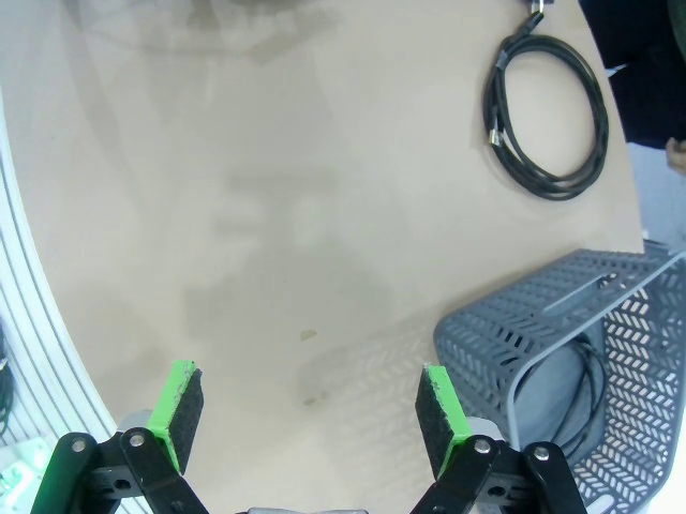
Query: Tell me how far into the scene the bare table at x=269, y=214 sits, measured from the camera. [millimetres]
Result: 283mm
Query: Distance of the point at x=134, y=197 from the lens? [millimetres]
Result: 259mm
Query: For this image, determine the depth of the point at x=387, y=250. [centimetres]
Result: 30.6cm
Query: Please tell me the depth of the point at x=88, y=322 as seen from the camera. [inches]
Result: 10.4in
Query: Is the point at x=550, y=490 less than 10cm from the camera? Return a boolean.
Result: True
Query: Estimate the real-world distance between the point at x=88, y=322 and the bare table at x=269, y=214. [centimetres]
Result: 17.2cm
